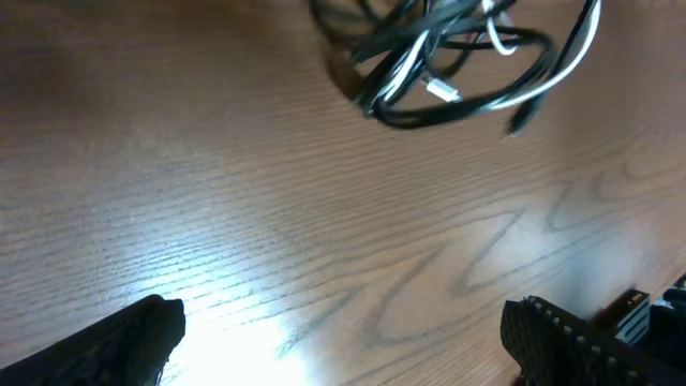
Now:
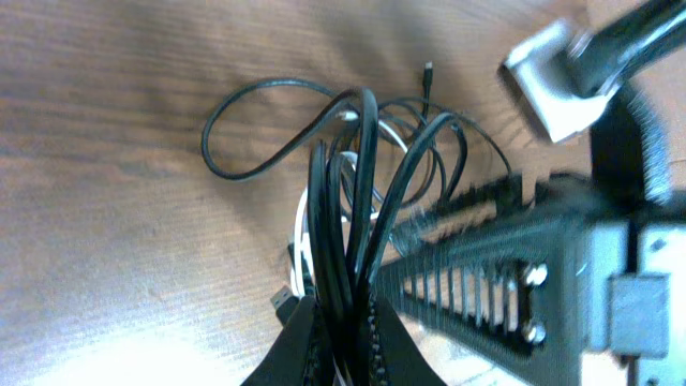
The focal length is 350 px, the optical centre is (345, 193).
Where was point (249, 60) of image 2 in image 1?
out of view
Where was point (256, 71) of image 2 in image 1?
out of view
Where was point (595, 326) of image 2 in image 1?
out of view
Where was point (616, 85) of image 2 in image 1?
out of view
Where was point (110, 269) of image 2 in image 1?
[248, 122]
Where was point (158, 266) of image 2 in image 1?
[293, 121]
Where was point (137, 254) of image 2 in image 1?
[272, 107]
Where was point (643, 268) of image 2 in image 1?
out of view
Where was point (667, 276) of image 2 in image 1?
out of view
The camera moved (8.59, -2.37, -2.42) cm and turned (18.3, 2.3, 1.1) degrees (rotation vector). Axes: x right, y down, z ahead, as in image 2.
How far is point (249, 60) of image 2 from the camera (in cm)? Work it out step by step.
Same point in image 1: out of view, so can't triangulate
Depth ≈ 28.8 cm
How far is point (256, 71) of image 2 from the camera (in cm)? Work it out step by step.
Same point in image 1: out of view, so can't triangulate
Depth ≈ 29.1 cm
